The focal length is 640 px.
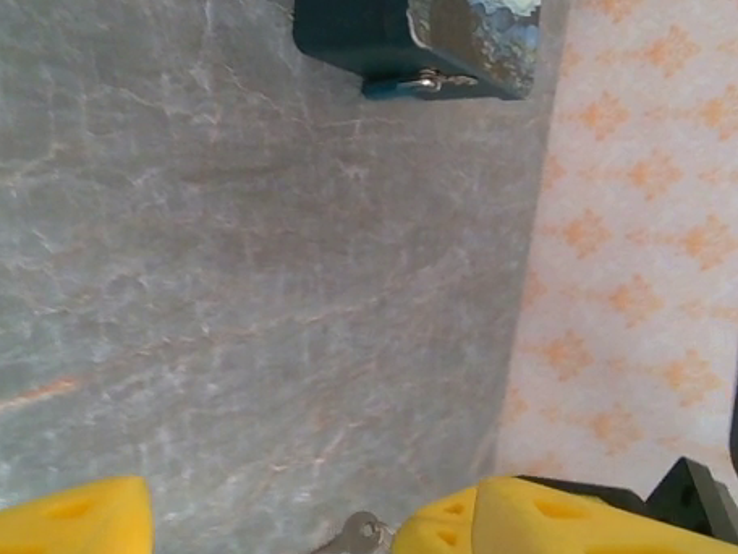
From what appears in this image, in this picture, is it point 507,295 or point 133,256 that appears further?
point 507,295

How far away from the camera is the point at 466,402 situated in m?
0.616

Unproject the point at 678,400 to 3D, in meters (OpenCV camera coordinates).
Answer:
(0.321, 0.129, 0.697)

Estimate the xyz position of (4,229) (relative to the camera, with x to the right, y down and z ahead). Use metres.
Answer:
(-0.135, -0.018, 0.223)

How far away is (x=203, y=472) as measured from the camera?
328mm

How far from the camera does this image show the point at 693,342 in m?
0.699

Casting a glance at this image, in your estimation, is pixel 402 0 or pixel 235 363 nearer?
pixel 402 0

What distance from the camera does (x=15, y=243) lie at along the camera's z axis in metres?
0.227

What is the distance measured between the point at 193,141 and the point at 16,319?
11.5cm

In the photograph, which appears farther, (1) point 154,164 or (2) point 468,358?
(2) point 468,358

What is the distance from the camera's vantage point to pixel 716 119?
0.717 metres

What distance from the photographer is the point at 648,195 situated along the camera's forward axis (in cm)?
74.0

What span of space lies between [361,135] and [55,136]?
0.216 metres

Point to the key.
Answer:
(348,540)

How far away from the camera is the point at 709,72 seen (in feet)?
2.385

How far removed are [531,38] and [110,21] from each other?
28.8 cm

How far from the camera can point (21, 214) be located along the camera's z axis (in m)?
0.228

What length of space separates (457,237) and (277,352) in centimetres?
23.8
